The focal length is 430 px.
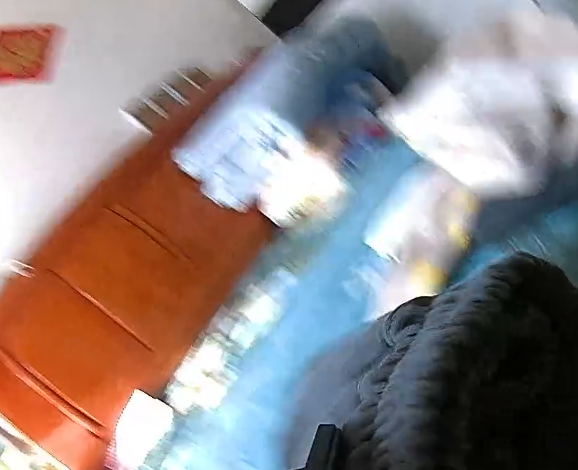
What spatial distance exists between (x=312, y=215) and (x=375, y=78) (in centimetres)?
58.2

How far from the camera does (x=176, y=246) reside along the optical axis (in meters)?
1.308

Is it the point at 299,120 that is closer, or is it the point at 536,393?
the point at 536,393

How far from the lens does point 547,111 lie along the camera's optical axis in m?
0.314

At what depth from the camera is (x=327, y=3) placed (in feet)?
6.102

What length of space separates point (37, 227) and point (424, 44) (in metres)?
1.700

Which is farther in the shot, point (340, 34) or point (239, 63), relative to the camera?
point (239, 63)

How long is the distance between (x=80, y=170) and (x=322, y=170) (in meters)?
0.904

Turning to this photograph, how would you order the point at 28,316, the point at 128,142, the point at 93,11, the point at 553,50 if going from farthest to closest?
the point at 93,11 → the point at 128,142 → the point at 28,316 → the point at 553,50

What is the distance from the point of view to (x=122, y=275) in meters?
1.203

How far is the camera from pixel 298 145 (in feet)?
3.815

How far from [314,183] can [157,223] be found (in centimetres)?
50.2

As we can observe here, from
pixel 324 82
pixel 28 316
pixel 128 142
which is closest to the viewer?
pixel 28 316

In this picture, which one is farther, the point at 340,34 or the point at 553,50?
the point at 340,34

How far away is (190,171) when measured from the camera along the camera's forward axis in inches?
54.39

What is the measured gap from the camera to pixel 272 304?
33.12 inches

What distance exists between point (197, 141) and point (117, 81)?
677mm

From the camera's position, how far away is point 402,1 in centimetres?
166.6

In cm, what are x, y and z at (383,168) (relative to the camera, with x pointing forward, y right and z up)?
(94.5, 20.6, 15.2)

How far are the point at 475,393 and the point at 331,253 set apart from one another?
671mm

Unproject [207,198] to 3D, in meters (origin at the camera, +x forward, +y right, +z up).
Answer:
(1.418, -0.275, 0.127)

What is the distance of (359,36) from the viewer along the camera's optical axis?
1.393 meters

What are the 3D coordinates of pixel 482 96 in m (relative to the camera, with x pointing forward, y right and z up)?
(0.358, 0.170, 0.136)
